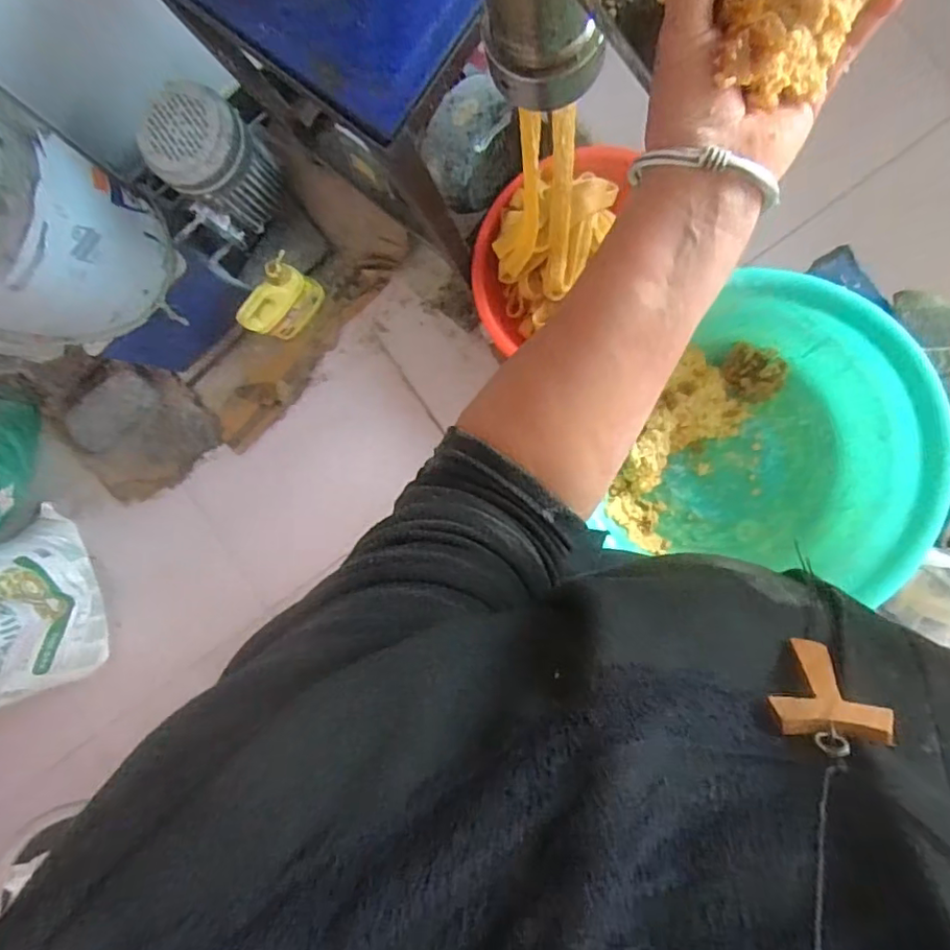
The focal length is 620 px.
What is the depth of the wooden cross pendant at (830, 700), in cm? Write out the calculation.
Edge pixels: (772, 710), (892, 710)
Actual size: about 3.7 cm
Size in the image = 892 - 772 = 120 px
Depth = focal length * actual size / size in the image = 620 * 3.7 / 120 = 19.1 cm
